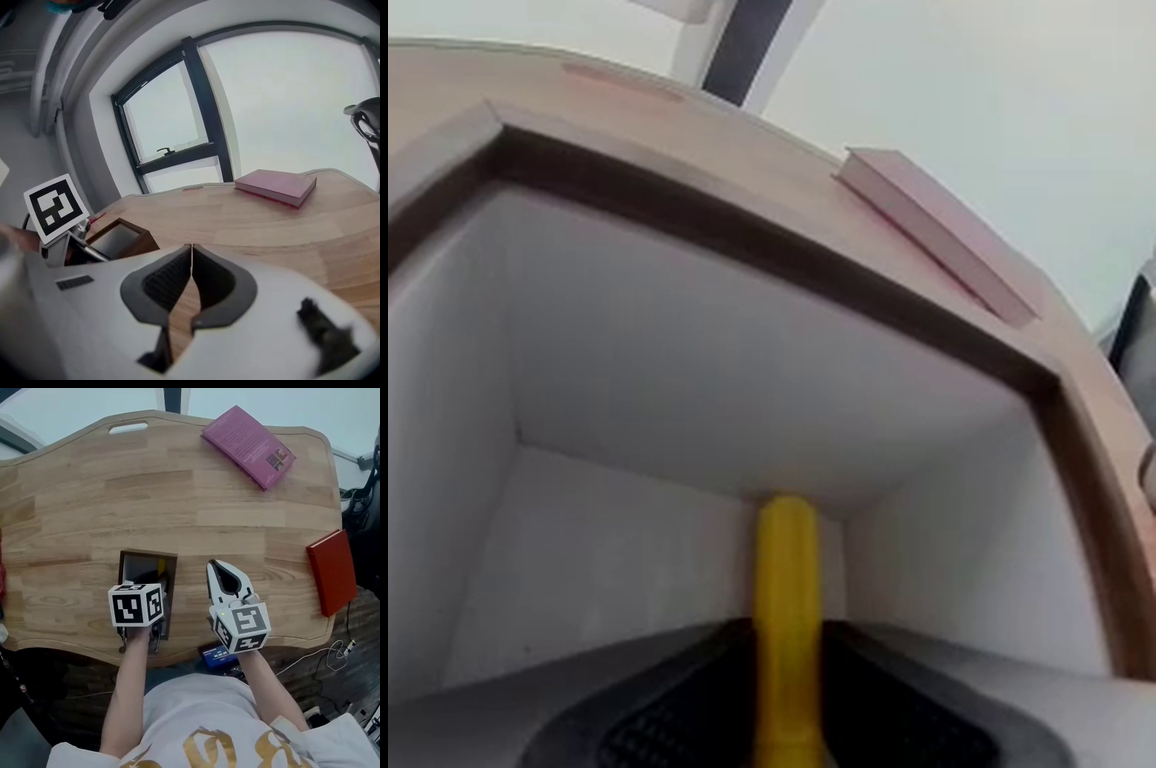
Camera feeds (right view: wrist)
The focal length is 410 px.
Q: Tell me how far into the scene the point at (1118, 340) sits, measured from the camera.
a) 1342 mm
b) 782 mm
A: b
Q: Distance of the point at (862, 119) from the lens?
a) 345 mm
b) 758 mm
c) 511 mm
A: b
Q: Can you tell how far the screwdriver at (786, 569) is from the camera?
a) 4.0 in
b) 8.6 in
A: a
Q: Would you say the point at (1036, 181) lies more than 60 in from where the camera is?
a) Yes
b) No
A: b
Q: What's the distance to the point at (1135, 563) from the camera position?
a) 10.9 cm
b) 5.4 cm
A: b
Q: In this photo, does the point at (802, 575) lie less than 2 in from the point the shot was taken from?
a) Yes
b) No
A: b
